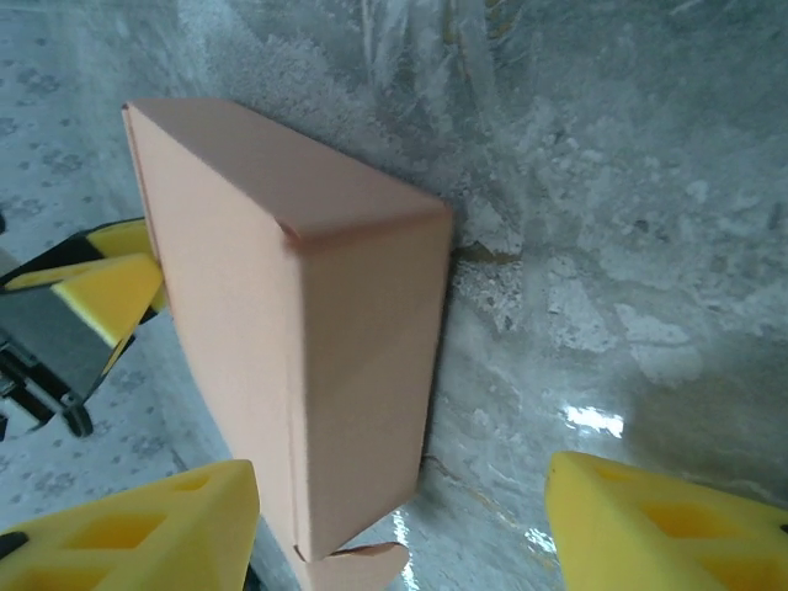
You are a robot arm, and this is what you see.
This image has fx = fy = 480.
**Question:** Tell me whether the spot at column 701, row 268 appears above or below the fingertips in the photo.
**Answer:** Above.

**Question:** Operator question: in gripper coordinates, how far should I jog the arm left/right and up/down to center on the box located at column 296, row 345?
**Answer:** Left: 0.8 inches; up: 0.9 inches.

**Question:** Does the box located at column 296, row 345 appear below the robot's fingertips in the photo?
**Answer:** No.

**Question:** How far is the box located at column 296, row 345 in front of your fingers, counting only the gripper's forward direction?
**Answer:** 0.5 inches.

